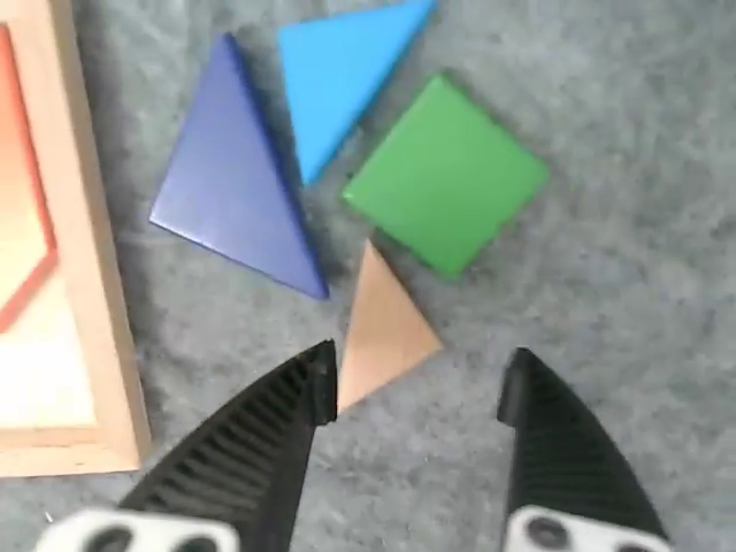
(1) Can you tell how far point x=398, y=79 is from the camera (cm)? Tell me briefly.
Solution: Roughly 12.4 centimetres.
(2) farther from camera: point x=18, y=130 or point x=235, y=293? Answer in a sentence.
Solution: My answer is point x=235, y=293.
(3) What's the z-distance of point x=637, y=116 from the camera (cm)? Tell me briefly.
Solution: Estimated at 12.6 centimetres.
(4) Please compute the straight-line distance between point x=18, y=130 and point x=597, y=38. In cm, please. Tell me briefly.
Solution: Approximately 13.3 centimetres.
